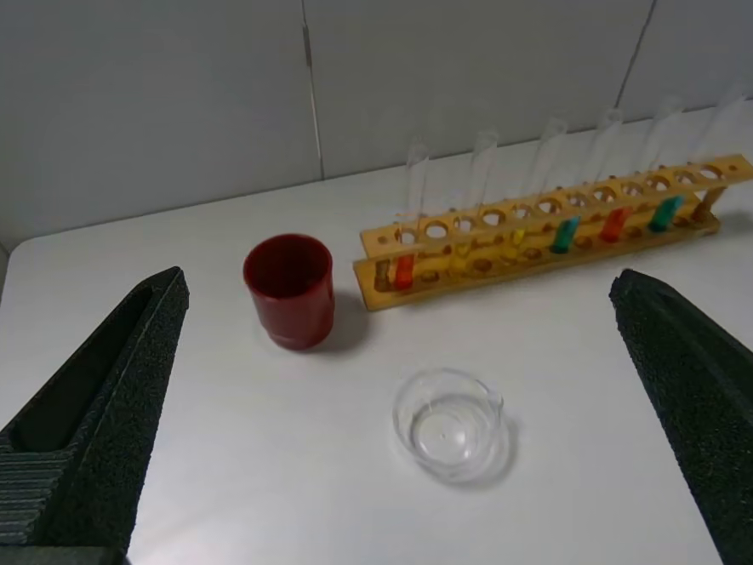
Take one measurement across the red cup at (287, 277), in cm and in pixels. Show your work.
Physical span: about 11.1 cm
Edge pixels: (285, 234), (292, 349)
Span in pixels = sqrt((292 - 285)^2 + (349 - 234)^2) = 115 px
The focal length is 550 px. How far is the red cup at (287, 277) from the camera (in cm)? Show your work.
Distance from the camera = focal length * physical span / span in pixels = 550 * 11.1 / 115 = 53.1 cm
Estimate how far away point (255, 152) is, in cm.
65.7
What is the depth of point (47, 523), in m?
0.07
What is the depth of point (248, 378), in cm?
52.8
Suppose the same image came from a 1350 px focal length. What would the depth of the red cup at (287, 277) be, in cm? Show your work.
Distance from the camera = focal length * physical span / span in pixels = 1350 * 11.1 / 115 = 130.3 cm
